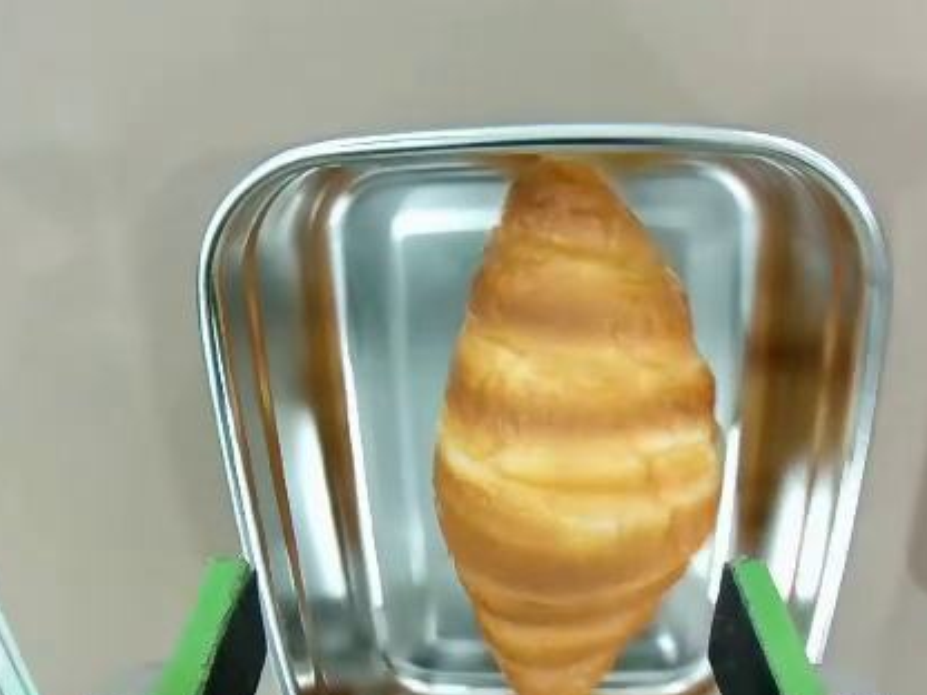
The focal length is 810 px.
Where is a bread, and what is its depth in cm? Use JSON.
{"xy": [576, 446], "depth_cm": 16.3}
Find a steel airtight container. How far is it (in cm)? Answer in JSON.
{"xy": [290, 468], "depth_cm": 18.3}
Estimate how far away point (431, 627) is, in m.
0.234
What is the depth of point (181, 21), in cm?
18.1
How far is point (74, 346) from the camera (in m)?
0.216
